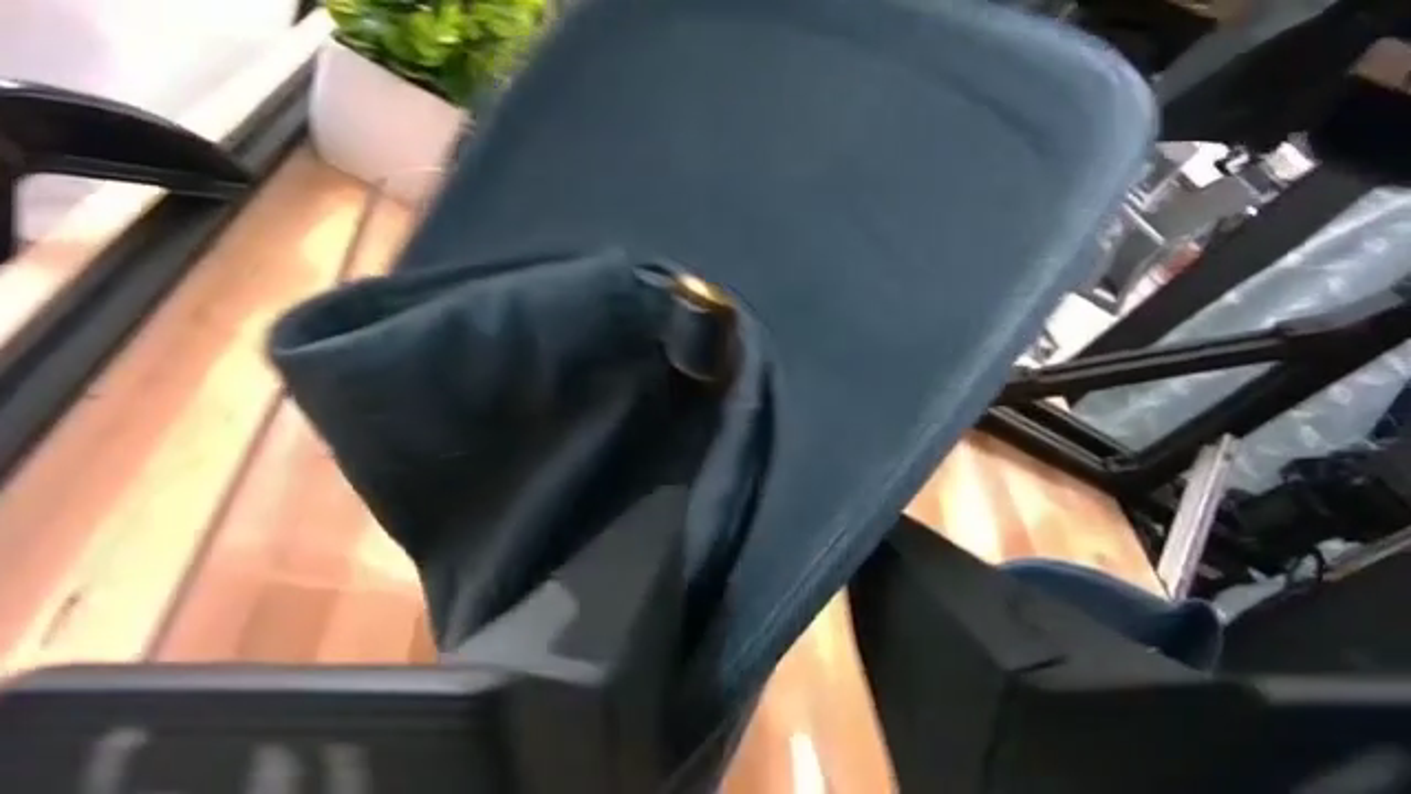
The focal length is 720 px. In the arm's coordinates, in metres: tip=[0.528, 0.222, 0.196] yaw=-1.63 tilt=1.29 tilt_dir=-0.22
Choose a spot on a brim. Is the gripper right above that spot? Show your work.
Brim: at (885, 243)
Going straight down, the gripper lands at: (776, 528)
Error right in the image: about -0.004 m
Error up in the image: about 0.021 m
Image right, in the arm's axes = (cos(yaw), sin(yaw)) = (cos(-1.63), sin(-1.63)) = (-0.059, -0.998)
Image up, in the arm's axes = (-sin(yaw), cos(yaw)) = (0.998, -0.059)
Move = error right * image right + error up * image up = -0.004 * (-0.059, -0.998) + 0.021 * (0.998, -0.059) = (0.021, 0.003) m
New position = tip + move = (0.528, 0.222) + (0.021, 0.003) = (0.549, 0.225) m
Length of the move = sqrt(0.021^2 + 0.003^2) = 0.021 m
Lined up (within 0.02 m)? 0.021 >= 0.02, so no
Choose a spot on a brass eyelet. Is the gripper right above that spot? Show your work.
Brass eyelet: at (704, 331)
Going straight down, the gripper lands at: (776, 528)
Error right in the image: about -0.019 m
Error up in the image: about 0.022 m
Image right, in the arm's axes = (cos(yaw), sin(yaw)) = (cos(-1.63), sin(-1.63)) = (-0.059, -0.998)
Image up, in the arm's axes = (-sin(yaw), cos(yaw)) = (0.998, -0.059)
Move = error right * image right + error up * image up = -0.019 * (-0.059, -0.998) + 0.022 * (0.998, -0.059) = (0.023, 0.018) m
New position = tip + move = (0.528, 0.222) + (0.023, 0.018) = (0.551, 0.240) m
Length of the move = sqrt(0.023^2 + 0.018^2) = 0.029 m
Lined up (within 0.02 m)? 0.029 >= 0.02, so no
